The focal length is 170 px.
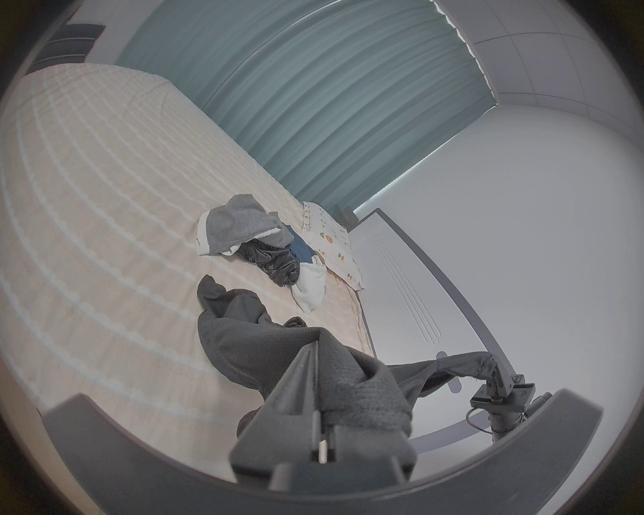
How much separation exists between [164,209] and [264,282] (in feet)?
1.061

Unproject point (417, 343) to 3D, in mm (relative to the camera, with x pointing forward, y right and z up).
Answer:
(578, 375, -333)

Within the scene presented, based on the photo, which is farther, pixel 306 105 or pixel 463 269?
pixel 306 105

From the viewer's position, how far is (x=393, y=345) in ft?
2.108

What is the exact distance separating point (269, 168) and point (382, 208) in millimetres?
1069

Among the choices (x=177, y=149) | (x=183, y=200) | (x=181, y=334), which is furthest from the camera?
(x=177, y=149)

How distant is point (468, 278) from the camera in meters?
0.594

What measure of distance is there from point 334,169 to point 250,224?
1360 mm

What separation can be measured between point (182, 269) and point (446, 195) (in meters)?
1.359

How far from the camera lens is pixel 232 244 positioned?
39.2 centimetres

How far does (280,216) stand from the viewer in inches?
33.67

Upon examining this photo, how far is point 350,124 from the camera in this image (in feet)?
4.174

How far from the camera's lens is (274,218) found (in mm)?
478

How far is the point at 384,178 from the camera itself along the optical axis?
5.199ft

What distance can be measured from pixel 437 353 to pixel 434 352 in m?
0.012

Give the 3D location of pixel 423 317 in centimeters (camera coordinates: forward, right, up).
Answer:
(62.7, 41.9, -24.7)

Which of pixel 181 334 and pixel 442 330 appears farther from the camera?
pixel 442 330

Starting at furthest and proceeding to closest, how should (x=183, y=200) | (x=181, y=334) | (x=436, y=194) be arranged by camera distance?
(x=436, y=194), (x=183, y=200), (x=181, y=334)

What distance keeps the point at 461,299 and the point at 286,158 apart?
63.12 inches

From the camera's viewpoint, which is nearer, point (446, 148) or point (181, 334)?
point (181, 334)

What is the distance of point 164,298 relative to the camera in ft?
0.760

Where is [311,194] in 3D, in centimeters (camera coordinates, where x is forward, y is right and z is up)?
(164.4, -9.4, 61.6)

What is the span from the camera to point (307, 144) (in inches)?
53.55
